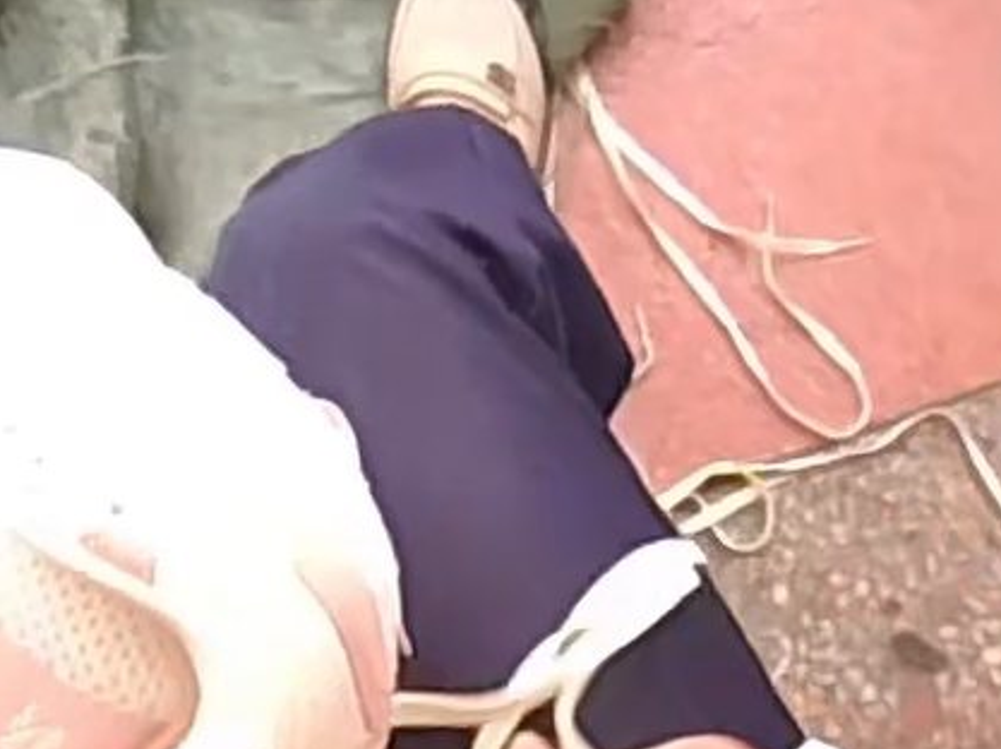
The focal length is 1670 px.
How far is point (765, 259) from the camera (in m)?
0.945
